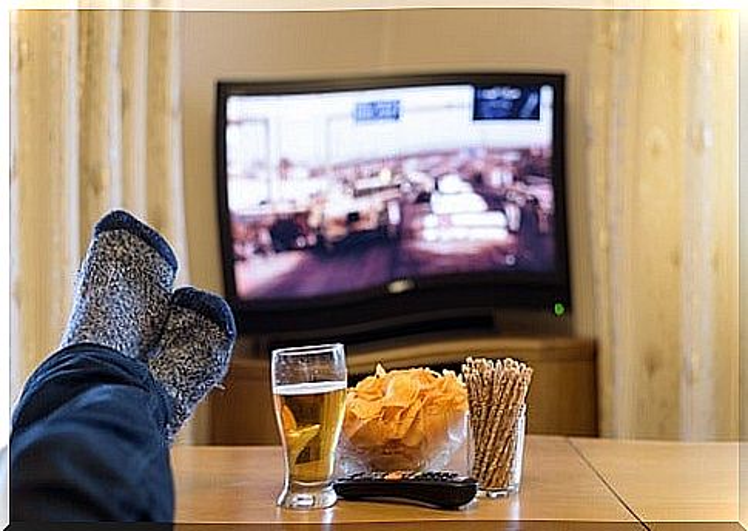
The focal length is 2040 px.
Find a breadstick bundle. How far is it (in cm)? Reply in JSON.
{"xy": [497, 420], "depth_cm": 218.9}
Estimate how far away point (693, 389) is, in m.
2.40
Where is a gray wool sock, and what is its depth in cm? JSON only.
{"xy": [193, 351], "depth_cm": 232.8}
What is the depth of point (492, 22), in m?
2.36
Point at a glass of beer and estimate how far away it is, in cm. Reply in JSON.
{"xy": [309, 420], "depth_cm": 214.8}
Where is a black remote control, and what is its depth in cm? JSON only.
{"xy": [409, 488], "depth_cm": 214.8}
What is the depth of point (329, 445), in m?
2.16
